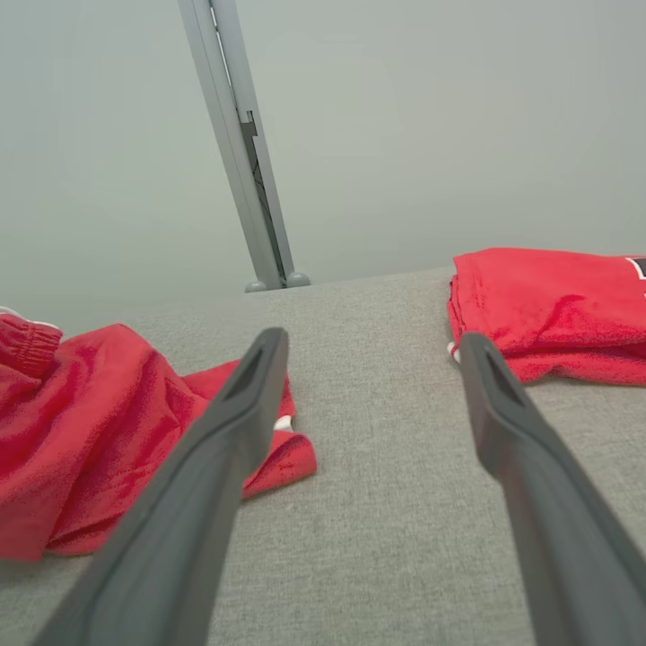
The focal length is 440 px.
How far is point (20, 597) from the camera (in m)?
0.185
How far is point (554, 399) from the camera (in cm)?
25.1
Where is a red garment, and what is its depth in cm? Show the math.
Location: (23, 427)
Endpoints: (8, 557), (37, 324)
Apparent span = √((37 - 8)² + (557 - 324)²) = 235 px
Physical span ≈ 10.8 cm
Distance from the camera = focal length × physical span / apparent span = 440 × 10.8 / 235 = 20.2 cm
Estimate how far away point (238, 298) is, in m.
0.424
